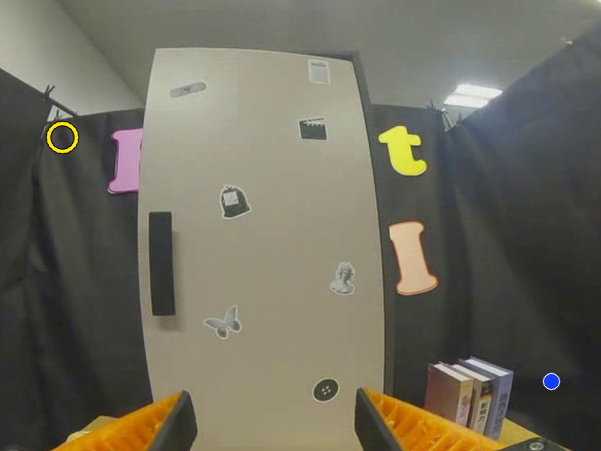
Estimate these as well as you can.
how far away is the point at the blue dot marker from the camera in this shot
77.8 cm.
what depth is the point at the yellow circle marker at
114.8 cm.
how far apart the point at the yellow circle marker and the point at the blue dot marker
209.6 cm.
